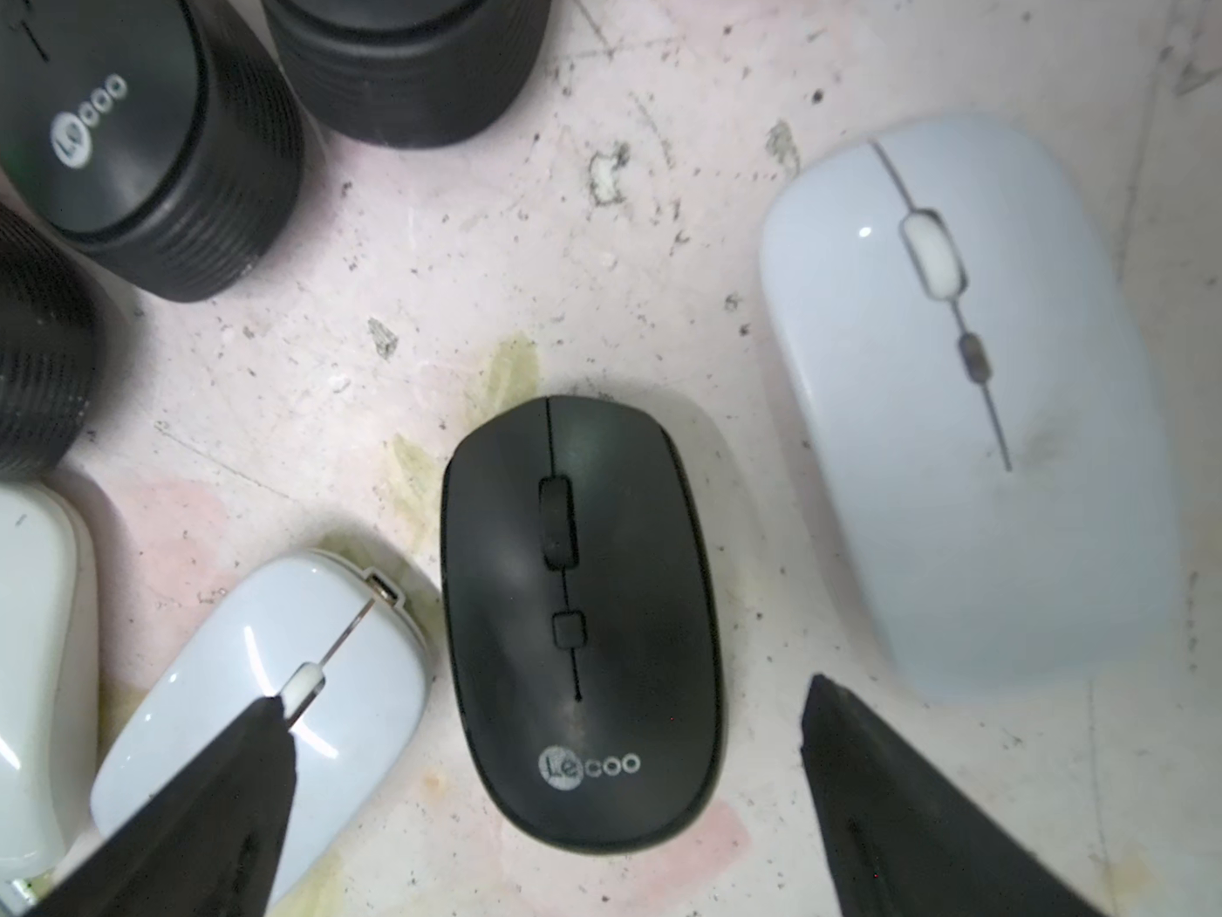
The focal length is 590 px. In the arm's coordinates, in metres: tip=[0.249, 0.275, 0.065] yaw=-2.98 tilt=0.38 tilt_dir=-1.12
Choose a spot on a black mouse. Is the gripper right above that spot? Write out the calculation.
Black mouse: at (583, 636)
Going straight down, the gripper lands at: (560, 645)
Gap right in the picture ≈ 0.005 m
Gap up in the picture ≈ 0.002 m
Picture right, in the arm's axes = (cos(yaw), sin(yaw)) = (cos(-2.98), sin(-2.98)) = (-0.987, -0.161)
Picture up, in the arm's axes = (-sin(yaw), cos(yaw)) = (0.161, -0.987)
Move = gap right × picture right + gap up × picture up = 0.005 × (-0.987, -0.161) + 0.002 × (0.161, -0.987) = (-0.005, -0.003) m
New position = tip + move = (0.249, 0.275) + (-0.005, -0.003) = (0.244, 0.272) m
Distance to move = √((-0.005)² + (-0.003)²) = 0.006 m
Lined up (within 0.02 m)? 0.006 < 0.02, so yes
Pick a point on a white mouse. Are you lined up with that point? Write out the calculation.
White mouse: at (967, 364)
Going straight down, the gripper lands at: (560, 645)
Gap right in the picture ≈ 0.072 m
Gap up in the picture ≈ 0.055 m
Picture right, in the arm's axes = (cos(yaw), sin(yaw)) = (cos(-2.98), sin(-2.98)) = (-0.987, -0.161)
Picture up, in the arm's axes = (-sin(yaw), cos(yaw)) = (0.161, -0.987)
Move = gap right × picture right + gap up × picture up = 0.072 × (-0.987, -0.161) + 0.055 × (0.161, -0.987) = (-0.062, -0.066) m
New position = tip + move = (0.249, 0.275) + (-0.062, -0.066) = (0.187, 0.209) m
Distance to move = √((-0.062)² + (-0.066)²) = 0.091 m
Lined up (within 0.02 m)? 0.091 ≥ 0.02, so no
